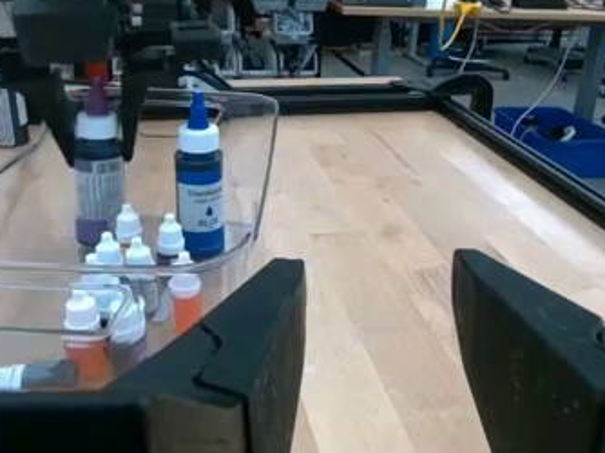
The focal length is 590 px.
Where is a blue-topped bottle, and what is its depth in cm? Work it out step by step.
Position in the image: (198, 156)
Opposite edges: (175, 177), (222, 175)
Size in pixels = √((222 − 175)² + (177 − 175)²) = 47 px
Physical size ≈ 2.8 cm
Distance = focal length × physical size ÷ size in pixels = 590 × 2.8 ÷ 47 = 35.1 cm
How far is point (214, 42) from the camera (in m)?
0.391
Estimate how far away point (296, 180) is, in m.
0.567
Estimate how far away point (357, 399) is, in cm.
30.9
